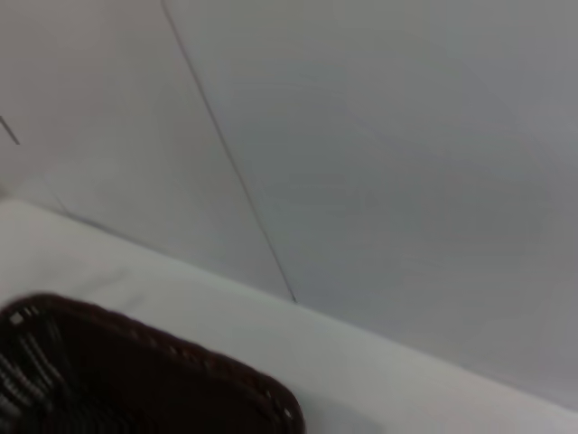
* **closer: the spot at (104, 159) or the spot at (296, 231):** spot at (296, 231)
* **the spot at (334, 301) to the spot at (158, 334) depth separation (centimetres):** 6.5
* **Euclidean the spot at (554, 91)–the spot at (158, 334) (centimetres):** 27.8
* **the spot at (554, 91) vs the spot at (449, 198) farther:** spot at (449, 198)
* **camera depth of the spot at (494, 113) (centimetres):** 23.4
* **direct distance the spot at (296, 231)–the spot at (334, 301) (centimetres):** 7.3
* **Euclidean distance the spot at (449, 198) to the spot at (494, 113) (centimetres):** 6.0
